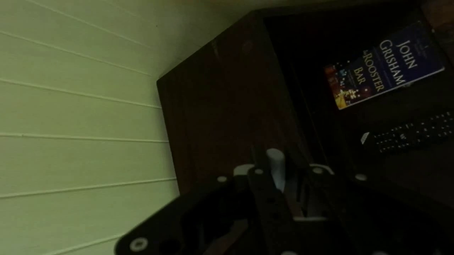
Prompt: Check whether the width of the dark John Grisham book is under 4 centimetres.
Response: Nope.

Prompt: Report the depth value at the dark John Grisham book. (in cm) Leave out the unit.
Response: 50.3

